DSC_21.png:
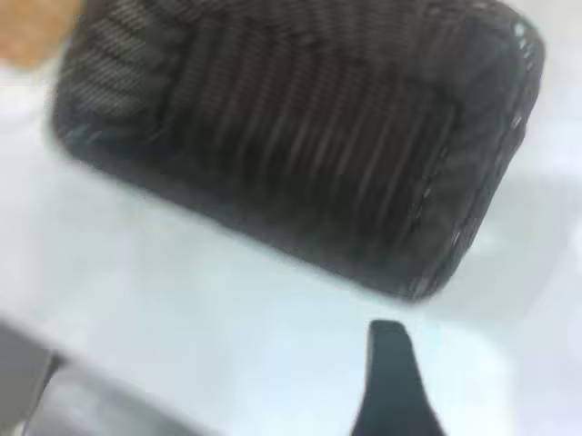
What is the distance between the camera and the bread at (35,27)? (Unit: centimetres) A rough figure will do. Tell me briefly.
Estimated at 50 cm.
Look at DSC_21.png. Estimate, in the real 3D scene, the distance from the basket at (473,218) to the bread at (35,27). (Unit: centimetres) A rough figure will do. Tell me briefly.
Roughly 41 cm.
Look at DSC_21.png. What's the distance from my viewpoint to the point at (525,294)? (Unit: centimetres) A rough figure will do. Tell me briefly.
Estimated at 42 cm.
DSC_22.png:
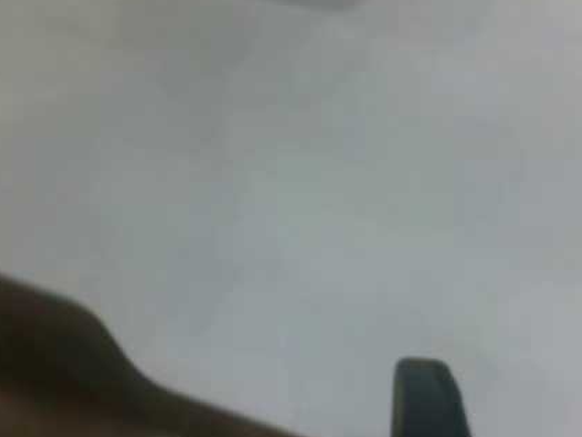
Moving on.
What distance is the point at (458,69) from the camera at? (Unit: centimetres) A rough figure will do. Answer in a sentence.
It's roughly 47 cm from the lens.
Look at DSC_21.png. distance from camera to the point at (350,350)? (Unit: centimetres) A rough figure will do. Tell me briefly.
45 cm.
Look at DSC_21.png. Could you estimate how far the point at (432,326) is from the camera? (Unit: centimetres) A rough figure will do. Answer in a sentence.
It's 44 cm away.
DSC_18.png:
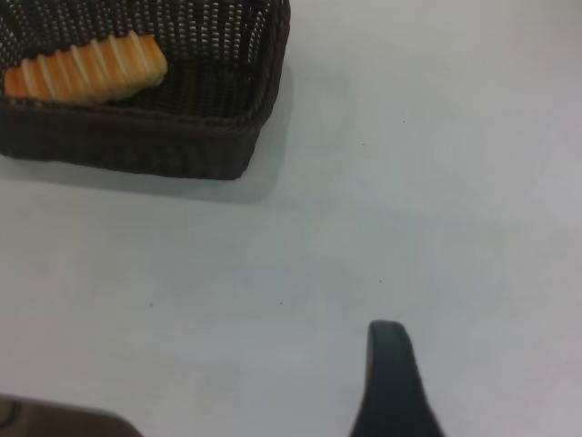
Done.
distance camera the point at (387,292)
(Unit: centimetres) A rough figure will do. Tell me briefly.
48 cm from the camera.
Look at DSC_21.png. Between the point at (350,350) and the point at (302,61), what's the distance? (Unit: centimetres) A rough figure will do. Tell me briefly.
Just about 24 cm.
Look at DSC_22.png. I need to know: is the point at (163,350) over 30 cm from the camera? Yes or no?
Yes.
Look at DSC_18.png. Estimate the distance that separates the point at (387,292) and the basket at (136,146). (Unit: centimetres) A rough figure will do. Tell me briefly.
Straight line: 25 cm.
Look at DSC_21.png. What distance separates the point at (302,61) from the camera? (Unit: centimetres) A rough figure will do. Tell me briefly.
Roughly 45 cm from the viewpoint.
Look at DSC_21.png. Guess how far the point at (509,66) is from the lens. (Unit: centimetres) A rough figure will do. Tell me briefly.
33 cm or so.
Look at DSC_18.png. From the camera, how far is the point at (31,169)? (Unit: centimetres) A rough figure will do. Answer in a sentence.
I'd estimate 53 cm.
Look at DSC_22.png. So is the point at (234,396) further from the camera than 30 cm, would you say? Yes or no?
Yes.
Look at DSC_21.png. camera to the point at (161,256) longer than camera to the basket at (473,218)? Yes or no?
Yes.
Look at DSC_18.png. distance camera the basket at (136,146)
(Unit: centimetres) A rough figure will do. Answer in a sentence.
That's 47 cm.
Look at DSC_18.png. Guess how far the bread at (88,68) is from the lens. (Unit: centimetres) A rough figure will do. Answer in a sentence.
The camera is 52 cm from the bread at (88,68).
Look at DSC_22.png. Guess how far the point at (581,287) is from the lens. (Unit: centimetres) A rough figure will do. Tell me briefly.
Estimated at 43 cm.
